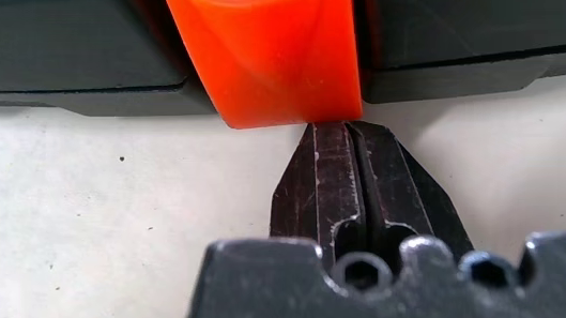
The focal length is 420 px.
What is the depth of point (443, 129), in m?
0.102
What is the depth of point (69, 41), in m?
0.066
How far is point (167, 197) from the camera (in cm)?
10.9
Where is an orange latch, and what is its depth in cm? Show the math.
Position in the image: (271, 42)
Endpoints: (183, 41), (353, 26)
Size in pixels = √((353 - 183)² + (41 - 26)²) = 171 px
True size ≈ 2.7 cm
Distance from the camera = focal length · true size / size in pixels = 420 · 2.7 / 171 = 6.6 cm
